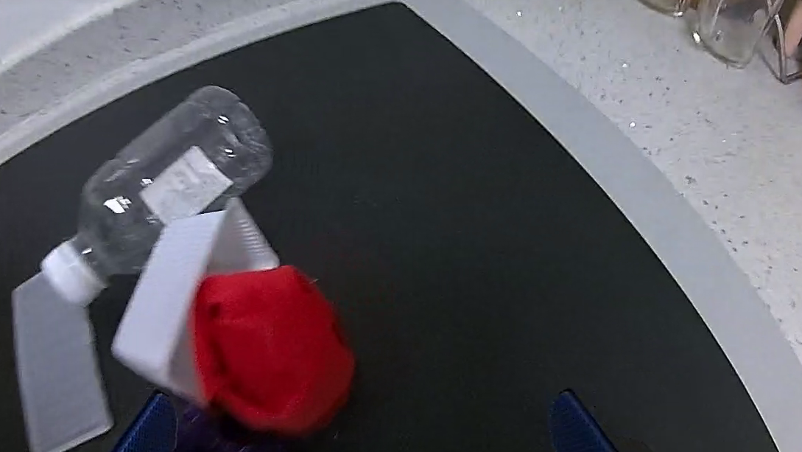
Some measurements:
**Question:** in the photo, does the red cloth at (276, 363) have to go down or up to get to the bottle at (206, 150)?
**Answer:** Up.

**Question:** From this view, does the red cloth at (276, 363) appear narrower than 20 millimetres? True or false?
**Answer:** False.

